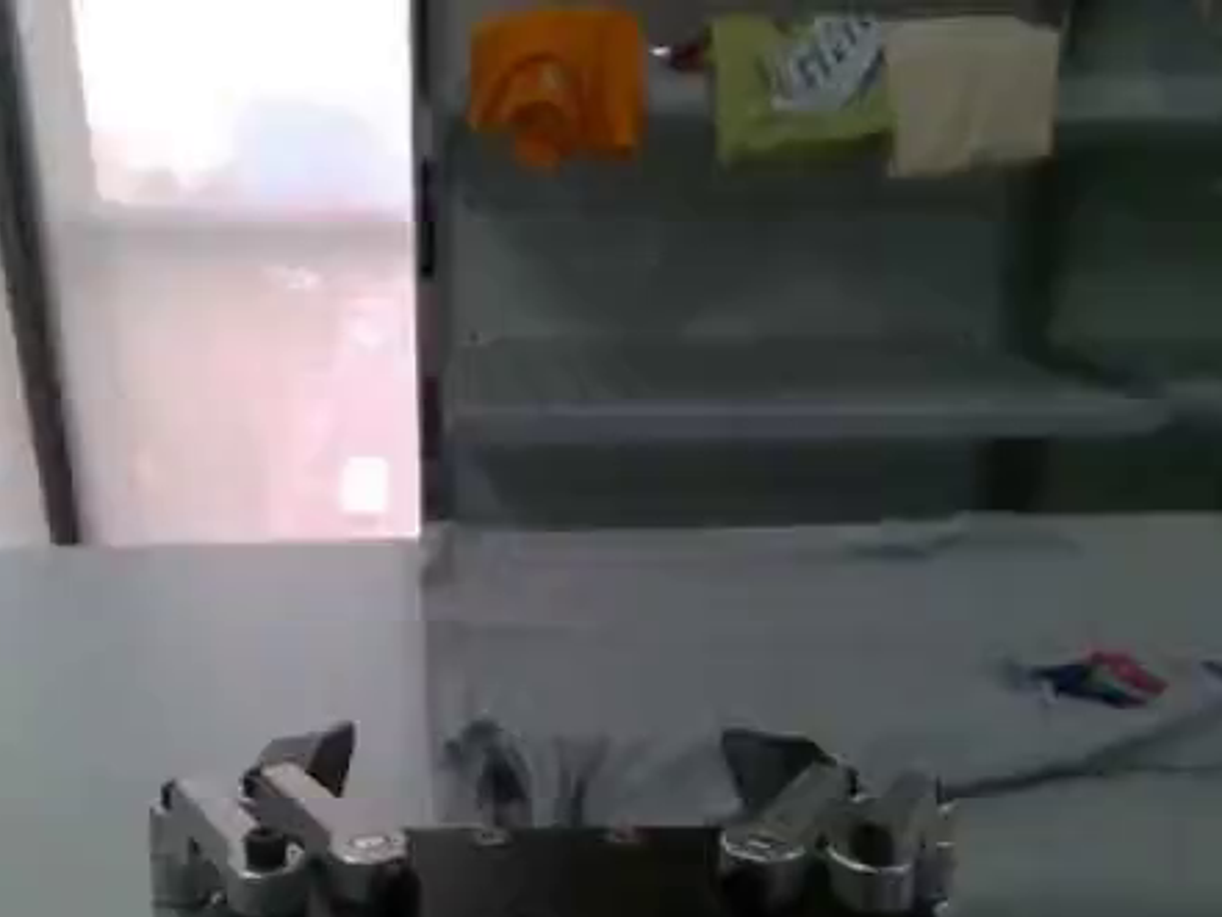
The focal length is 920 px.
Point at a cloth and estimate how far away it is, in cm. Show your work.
Position in the image: (558, 87)
Edges: (472, 90), (644, 90)
Size in pixels = 644 − 472 = 172 px
Actual size ≈ 17.9 cm
Depth = focal length × actual size / size in pixels = 920 × 17.9 / 172 = 95.7 cm
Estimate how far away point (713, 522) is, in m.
1.490
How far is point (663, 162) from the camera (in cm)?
132.5
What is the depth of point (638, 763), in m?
0.346
